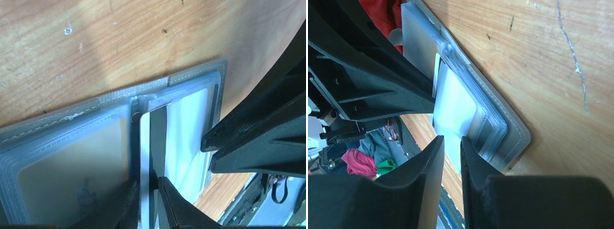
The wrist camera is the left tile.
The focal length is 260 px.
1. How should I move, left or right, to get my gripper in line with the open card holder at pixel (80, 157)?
left
